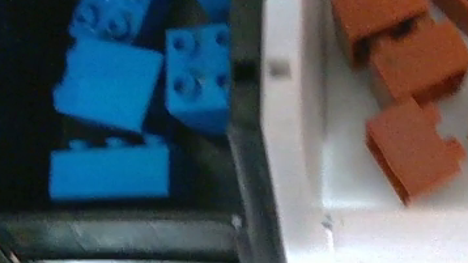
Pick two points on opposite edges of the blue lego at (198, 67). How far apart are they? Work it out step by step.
Real span ≈ 3.9 cm
Edge pixels: (198, 28), (198, 130)
Span in the image = 130 − 28 = 102 px
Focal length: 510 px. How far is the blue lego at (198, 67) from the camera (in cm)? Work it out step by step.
Distance from the camera = focal length × real span ÷ span in the image = 510 × 3.9 ÷ 102 = 19.5 cm
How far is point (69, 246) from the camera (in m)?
0.186
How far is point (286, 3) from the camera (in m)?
0.144
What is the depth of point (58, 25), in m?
0.232
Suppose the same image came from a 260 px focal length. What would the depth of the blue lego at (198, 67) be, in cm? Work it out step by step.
Distance from the camera = focal length × real span ÷ span in the image = 260 × 3.9 ÷ 102 = 9.9 cm
